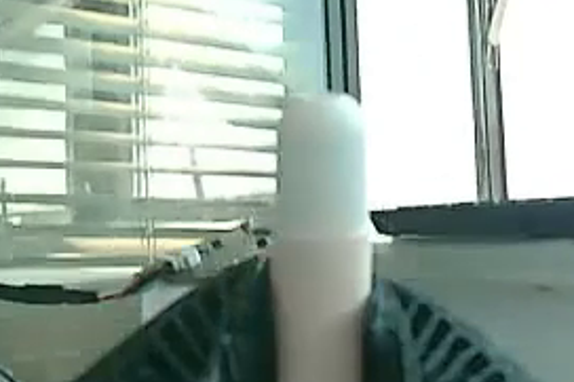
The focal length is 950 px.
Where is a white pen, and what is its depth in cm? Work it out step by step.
Pixel: (319, 197)
Edges: (276, 353), (360, 356)
Apparent size = sqrt((360 - 276)^2 + (356 - 353)^2) = 84 px
Real size ≈ 1.1 cm
Distance = focal length * real size / apparent size = 950 * 1.1 / 84 = 12.4 cm
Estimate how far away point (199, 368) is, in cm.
10.5
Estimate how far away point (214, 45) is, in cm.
80.8
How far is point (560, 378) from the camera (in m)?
0.680
